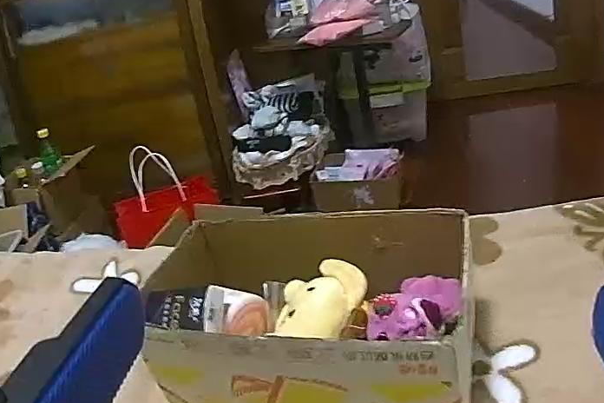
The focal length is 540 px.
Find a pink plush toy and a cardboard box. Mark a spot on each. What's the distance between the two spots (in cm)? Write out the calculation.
Pink plush toy: pixel (426, 305), depth ≈ 35.2 cm
Cardboard box: pixel (344, 387), depth ≈ 31.9 cm
Difference in the image plane ≈ 7.3 cm
Depth difference = 35.2 - 31.9 = 3.3 cm
Straight-line distance = sqrt(difference in the image plane^2 + depth difference^2) = sqrt(7.3^2 + 3.3^2) = 8.0 cm
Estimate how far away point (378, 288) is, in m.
0.457
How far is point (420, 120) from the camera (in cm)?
180.5
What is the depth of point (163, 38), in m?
1.504
